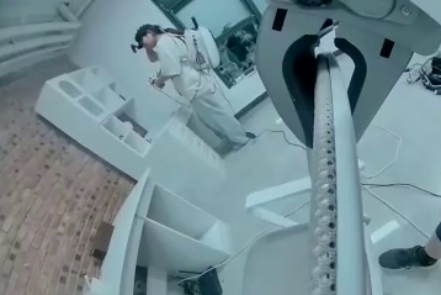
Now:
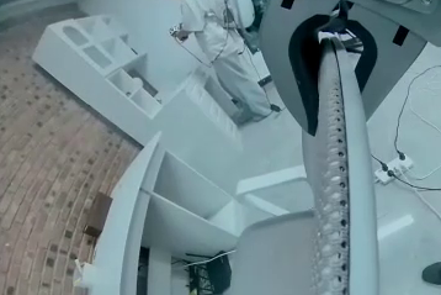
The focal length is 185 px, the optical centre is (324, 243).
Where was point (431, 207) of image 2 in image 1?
[384, 201]
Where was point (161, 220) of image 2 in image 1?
[157, 242]
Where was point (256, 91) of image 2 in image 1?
[233, 123]
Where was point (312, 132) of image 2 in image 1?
moved
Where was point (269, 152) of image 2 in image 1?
[247, 175]
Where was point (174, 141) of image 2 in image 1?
[163, 175]
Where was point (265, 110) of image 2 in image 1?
[242, 138]
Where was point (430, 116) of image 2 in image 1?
[383, 120]
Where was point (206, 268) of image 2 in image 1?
[198, 283]
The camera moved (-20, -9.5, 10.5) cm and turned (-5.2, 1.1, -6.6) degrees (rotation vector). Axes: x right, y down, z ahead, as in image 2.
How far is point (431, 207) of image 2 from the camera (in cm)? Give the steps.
In image 1: (384, 201)
Lens distortion: too large to triangulate
Depth ≈ 85.4 cm
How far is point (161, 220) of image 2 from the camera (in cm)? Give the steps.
In image 1: (157, 242)
Lens distortion: too large to triangulate
Depth ≈ 75.0 cm
